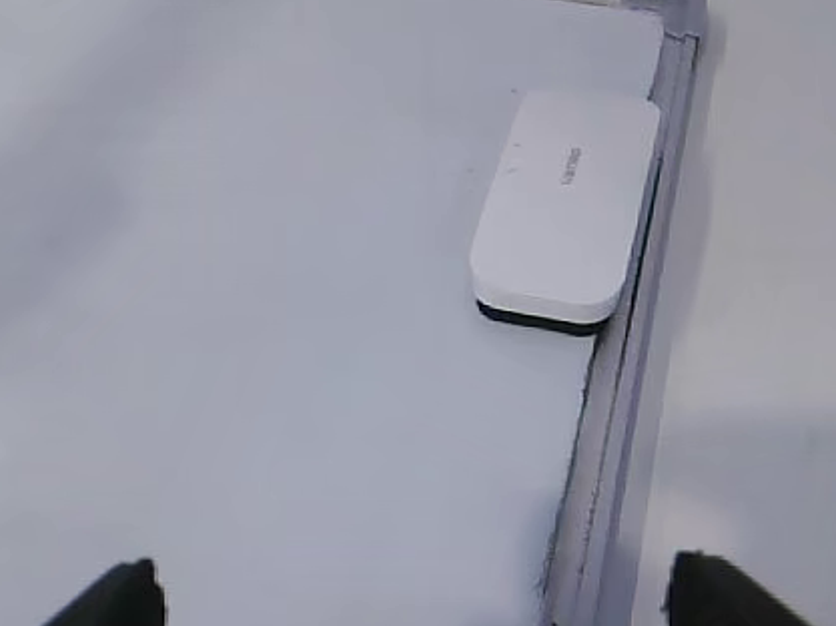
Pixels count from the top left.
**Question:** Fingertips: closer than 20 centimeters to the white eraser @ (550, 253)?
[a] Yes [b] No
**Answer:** b

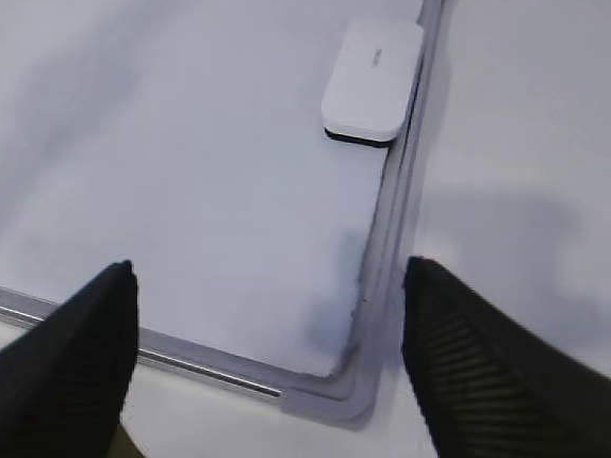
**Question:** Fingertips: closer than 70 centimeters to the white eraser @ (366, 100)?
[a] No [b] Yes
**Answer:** b

